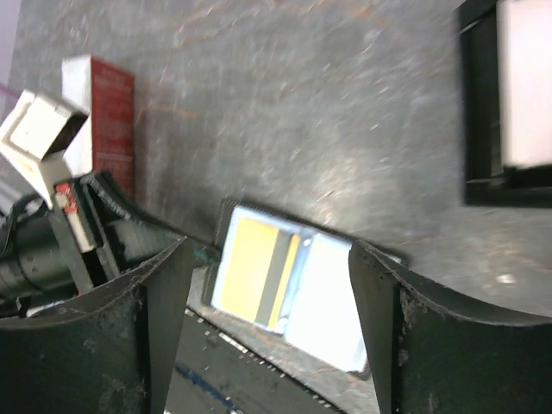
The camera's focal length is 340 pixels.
Question: How far away from the viewer does the point at (x=456, y=60) sit?
Answer: Relative to the camera, the point at (x=456, y=60) sits at a depth of 22.8 centimetres.

Question: How far away from the viewer does the point at (x=503, y=336) sit?
Answer: Relative to the camera, the point at (x=503, y=336) sits at a depth of 5.1 centimetres.

Question: How far away from the viewer does the point at (x=114, y=119) sit?
Answer: Relative to the camera, the point at (x=114, y=119) sits at a depth of 33.9 centimetres.

Question: How far away from the viewer does the point at (x=107, y=84) sit?
Answer: Relative to the camera, the point at (x=107, y=84) sits at a depth of 33.1 centimetres.

